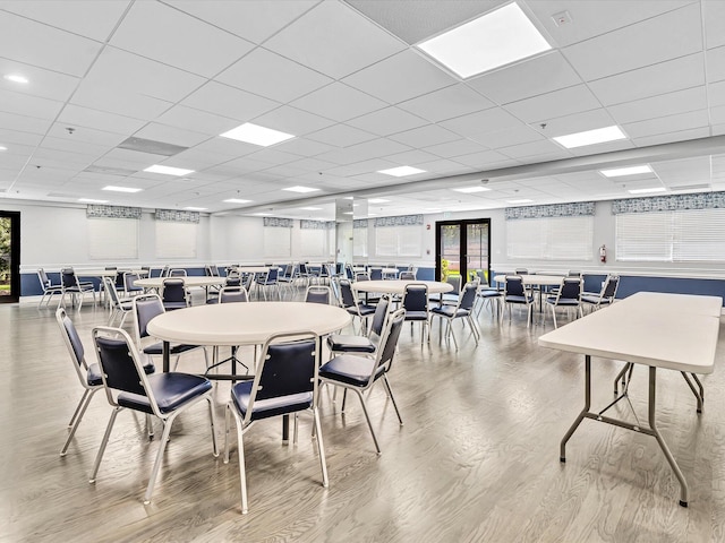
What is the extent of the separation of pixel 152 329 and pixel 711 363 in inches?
108

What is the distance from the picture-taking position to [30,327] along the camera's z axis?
633 cm

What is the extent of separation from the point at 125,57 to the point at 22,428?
8.60 ft

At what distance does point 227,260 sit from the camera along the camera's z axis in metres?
13.4

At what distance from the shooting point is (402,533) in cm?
167

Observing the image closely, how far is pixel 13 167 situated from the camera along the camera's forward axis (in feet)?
19.9

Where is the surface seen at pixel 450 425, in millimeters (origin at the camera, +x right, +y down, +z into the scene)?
(613, 1080, 2709)

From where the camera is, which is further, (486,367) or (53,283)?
(53,283)

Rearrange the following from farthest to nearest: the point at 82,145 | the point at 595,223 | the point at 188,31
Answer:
the point at 595,223 → the point at 82,145 → the point at 188,31

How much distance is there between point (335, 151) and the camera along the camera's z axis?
5098mm

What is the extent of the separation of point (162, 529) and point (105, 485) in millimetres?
548

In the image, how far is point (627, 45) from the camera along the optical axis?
8.14ft

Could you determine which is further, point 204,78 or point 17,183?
point 17,183

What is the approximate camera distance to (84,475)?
6.80ft

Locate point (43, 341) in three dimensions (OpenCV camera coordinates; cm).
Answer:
(-436, 95, 531)

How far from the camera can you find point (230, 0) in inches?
80.7

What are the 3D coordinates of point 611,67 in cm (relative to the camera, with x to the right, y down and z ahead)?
(178, -146, 278)

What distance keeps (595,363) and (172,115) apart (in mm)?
5163

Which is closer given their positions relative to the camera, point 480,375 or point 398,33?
point 398,33

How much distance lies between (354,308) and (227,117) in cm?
274

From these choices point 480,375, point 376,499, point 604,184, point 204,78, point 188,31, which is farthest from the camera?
point 604,184

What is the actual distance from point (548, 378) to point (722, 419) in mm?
1244

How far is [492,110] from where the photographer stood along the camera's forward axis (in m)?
3.63
